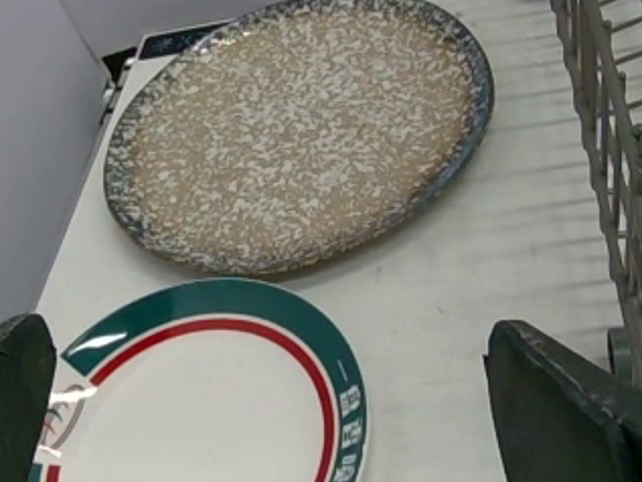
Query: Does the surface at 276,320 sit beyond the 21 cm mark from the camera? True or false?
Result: true
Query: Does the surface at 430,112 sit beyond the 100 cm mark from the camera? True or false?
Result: false
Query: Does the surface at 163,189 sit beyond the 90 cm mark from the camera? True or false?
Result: false
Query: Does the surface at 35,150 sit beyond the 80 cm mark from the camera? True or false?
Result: false
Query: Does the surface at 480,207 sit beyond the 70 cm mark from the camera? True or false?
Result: false
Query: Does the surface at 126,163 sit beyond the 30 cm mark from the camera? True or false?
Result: true
